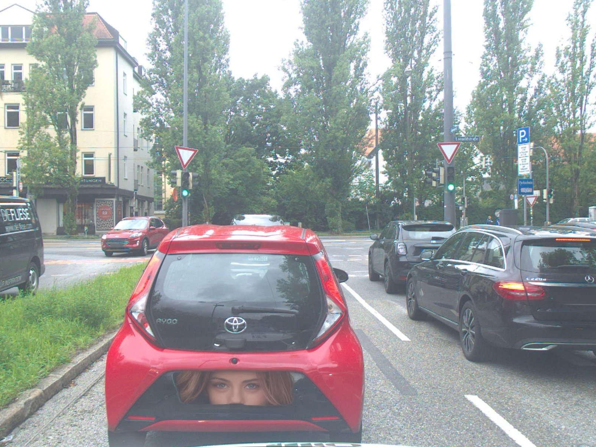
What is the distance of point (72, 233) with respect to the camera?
5284cm

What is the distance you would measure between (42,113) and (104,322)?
46869mm

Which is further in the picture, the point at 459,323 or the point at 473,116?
the point at 473,116

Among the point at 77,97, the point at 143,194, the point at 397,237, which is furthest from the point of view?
the point at 143,194

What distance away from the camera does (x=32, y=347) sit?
19.3 feet

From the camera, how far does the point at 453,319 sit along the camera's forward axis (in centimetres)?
774

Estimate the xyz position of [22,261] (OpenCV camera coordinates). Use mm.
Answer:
(-5301, 696, 11438)

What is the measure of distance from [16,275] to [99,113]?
1998 inches

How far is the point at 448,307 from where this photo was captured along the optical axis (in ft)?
25.6

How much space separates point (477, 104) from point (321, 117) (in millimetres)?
19354

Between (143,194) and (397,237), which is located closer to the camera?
(397,237)

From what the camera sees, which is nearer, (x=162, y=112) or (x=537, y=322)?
(x=537, y=322)

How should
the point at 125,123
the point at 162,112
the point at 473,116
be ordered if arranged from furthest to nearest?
1. the point at 125,123
2. the point at 473,116
3. the point at 162,112

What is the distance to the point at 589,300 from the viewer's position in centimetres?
591

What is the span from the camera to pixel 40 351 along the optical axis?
5818mm

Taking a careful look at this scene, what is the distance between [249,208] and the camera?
58.6 metres

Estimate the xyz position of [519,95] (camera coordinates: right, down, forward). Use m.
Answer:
(20.46, -11.28, 56.08)

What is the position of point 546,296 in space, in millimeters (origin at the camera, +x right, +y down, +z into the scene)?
(2406, 676, 5895)

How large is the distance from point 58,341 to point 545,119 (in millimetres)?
56658

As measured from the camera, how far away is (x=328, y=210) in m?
53.2

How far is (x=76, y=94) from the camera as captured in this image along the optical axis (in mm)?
49194

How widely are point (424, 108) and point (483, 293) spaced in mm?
52407

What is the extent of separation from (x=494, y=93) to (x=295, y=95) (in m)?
19.7
